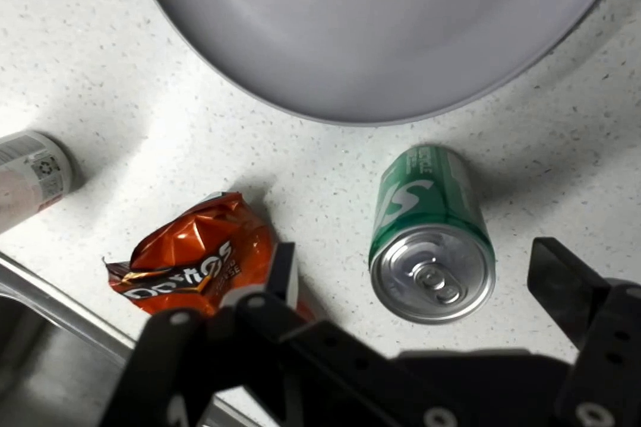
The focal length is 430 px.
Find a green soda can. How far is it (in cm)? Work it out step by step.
Location: (432, 234)
Opposite edges: (369, 253), (482, 219)
Span in the image = √((482 − 369)² + (253 − 219)²) = 118 px
Physical span ≈ 5.3 cm
Distance from the camera = focal length × physical span / span in the image = 430 × 5.3 / 118 = 19.3 cm
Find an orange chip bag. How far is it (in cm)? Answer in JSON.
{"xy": [197, 255], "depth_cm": 27.5}
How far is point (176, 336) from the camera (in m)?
0.10
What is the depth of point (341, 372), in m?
0.08
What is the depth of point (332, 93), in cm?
26.0
